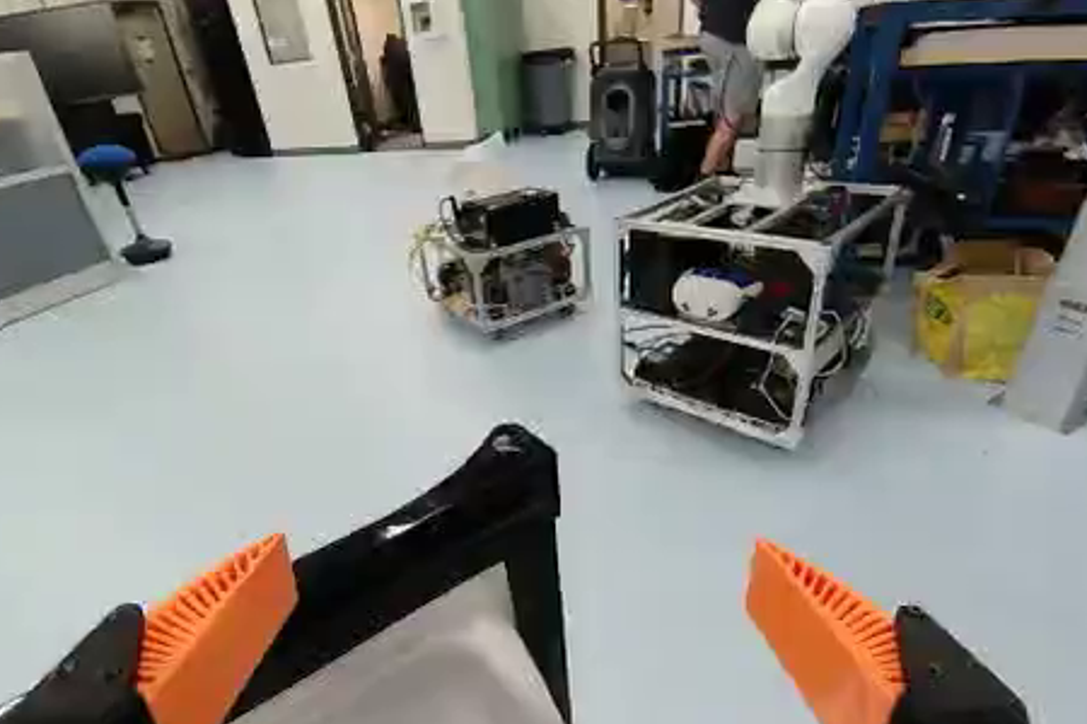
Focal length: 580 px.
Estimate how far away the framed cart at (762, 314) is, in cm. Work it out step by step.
Physical size ≈ 54.3 cm
Opposite edges: (760, 437), (764, 215)
Apparent size = √((764 − 760)² + (437 − 215)²) = 222 px
Distance = focal length × physical size / apparent size = 580 × 54.3 / 222 = 141.9 cm
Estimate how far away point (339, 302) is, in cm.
275.4
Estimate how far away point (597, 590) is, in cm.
117.6
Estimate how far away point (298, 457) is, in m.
1.690
